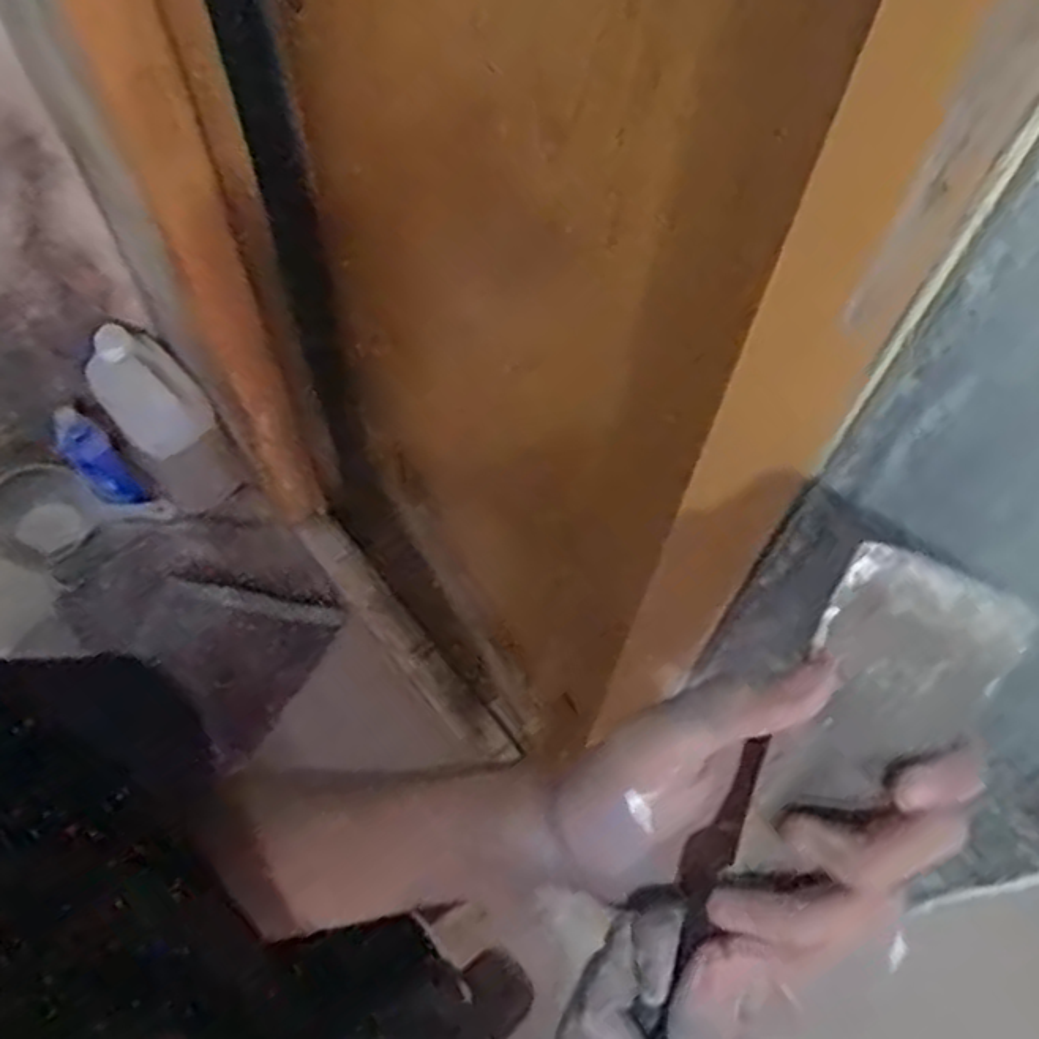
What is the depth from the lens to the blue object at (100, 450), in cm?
152.6
